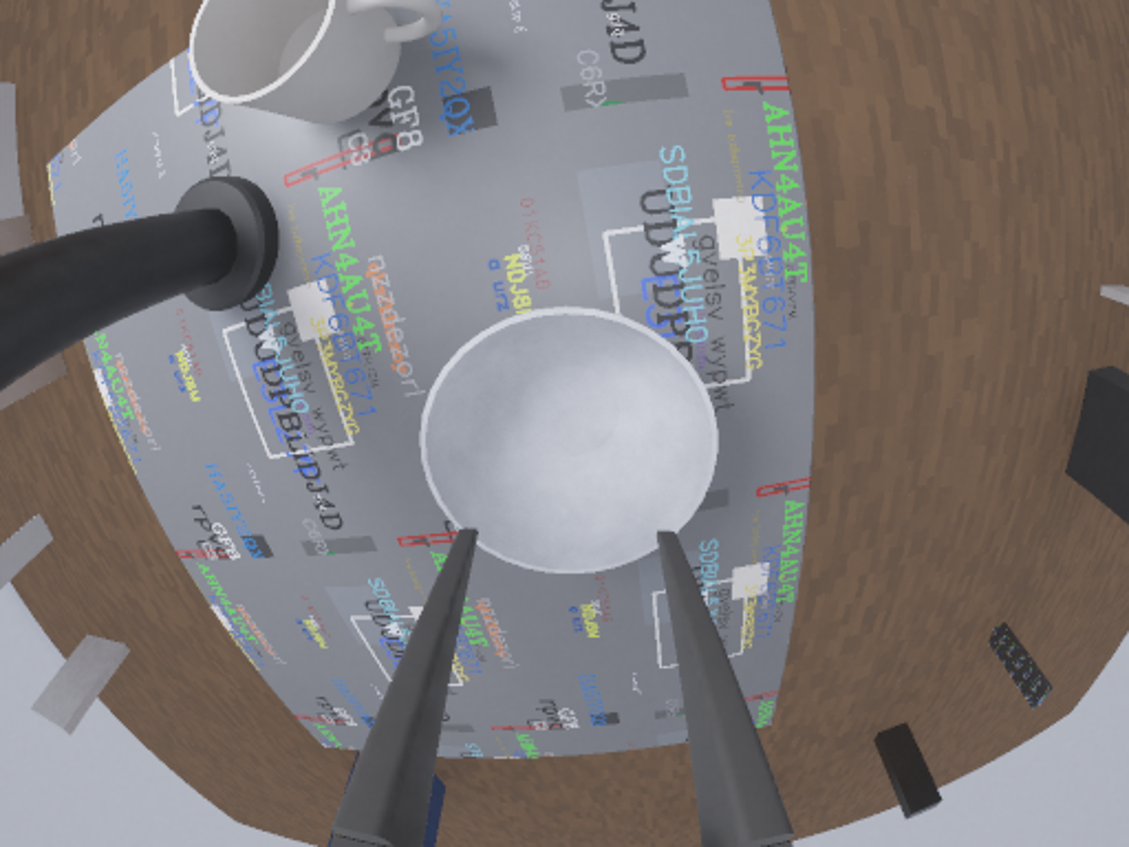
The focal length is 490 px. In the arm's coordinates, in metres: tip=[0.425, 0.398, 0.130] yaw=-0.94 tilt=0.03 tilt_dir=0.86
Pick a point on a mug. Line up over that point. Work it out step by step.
Mug: at (276, 40)
Spot straight below the gripper: (570, 391)
Offset right in the picture: about -0.179 m
Offset up in the picture: about 0.232 m
Picture right, in the arm's axes = (cos(yaw), sin(yaw)) = (cos(-0.94), sin(-0.94)) = (0.590, -0.808)
Picture up, in the arm's axes = (-sin(yaw), cos(yaw)) = (0.808, 0.590)
Move = offset right * picture right + offset up * picture up = -0.179 * (0.590, -0.808) + 0.232 * (0.808, 0.590) = (0.082, 0.282) m
Target = tip + move = (0.425, 0.398) + (0.082, 0.282) = (0.507, 0.680) m
Distance to move = sqrt(0.082^2 + 0.282^2) = 0.294 m
Lined up to begin with (within 0.02 m)? 0.294 >= 0.02, so no
